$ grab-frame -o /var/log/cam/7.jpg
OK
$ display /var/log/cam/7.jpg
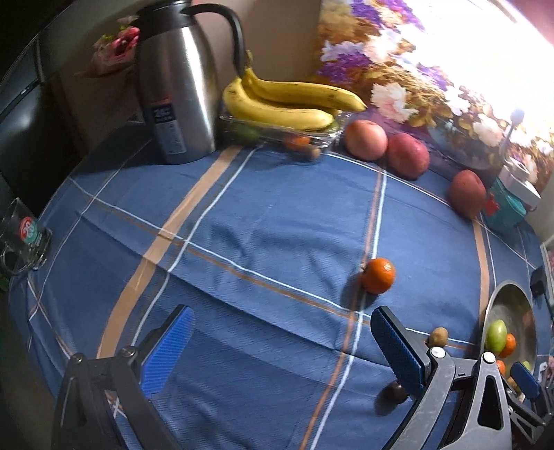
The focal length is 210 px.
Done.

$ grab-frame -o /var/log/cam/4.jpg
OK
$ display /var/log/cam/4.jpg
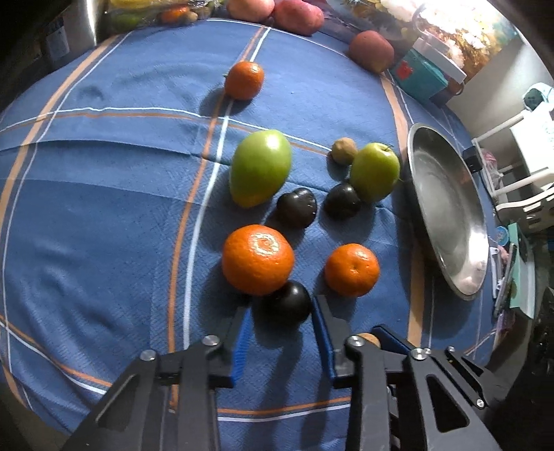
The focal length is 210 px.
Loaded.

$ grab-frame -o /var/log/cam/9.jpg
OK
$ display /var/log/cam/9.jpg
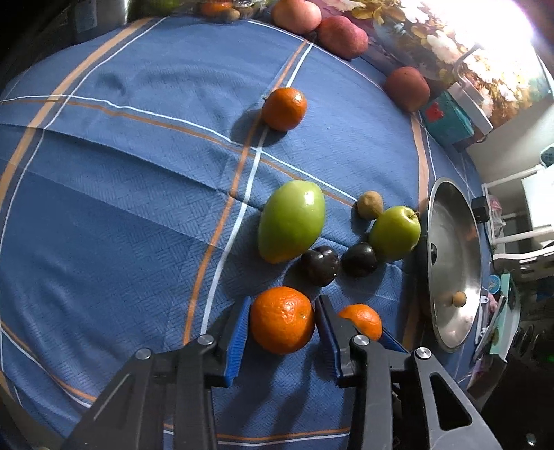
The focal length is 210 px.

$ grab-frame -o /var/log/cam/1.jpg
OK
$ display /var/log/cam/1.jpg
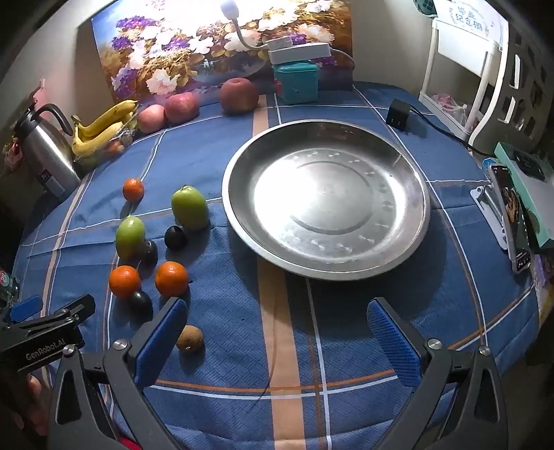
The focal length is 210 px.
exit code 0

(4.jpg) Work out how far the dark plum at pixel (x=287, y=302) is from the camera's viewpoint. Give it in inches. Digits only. 4.6
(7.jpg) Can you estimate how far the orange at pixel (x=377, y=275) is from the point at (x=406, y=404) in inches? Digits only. 5.7
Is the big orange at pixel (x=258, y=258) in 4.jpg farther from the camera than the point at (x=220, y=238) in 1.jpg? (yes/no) No
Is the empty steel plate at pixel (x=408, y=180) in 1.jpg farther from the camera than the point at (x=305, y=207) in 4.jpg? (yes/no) Yes
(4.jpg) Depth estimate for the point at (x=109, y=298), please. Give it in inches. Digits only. 3.9
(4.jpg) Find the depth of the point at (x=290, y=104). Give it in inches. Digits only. 6.6
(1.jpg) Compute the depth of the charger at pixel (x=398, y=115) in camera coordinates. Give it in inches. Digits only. 11.2
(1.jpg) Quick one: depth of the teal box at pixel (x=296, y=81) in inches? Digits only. 12.6
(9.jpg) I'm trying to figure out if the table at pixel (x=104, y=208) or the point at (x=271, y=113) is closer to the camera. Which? table at pixel (x=104, y=208)
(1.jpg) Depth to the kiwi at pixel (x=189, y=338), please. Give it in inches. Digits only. 6.3
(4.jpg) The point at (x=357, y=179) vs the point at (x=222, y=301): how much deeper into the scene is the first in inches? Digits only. 1.1
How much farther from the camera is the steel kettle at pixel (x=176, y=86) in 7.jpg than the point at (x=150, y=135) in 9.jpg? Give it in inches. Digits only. 3.1
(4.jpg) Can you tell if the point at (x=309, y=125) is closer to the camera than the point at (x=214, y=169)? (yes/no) No
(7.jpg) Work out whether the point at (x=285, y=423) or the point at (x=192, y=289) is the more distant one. point at (x=192, y=289)
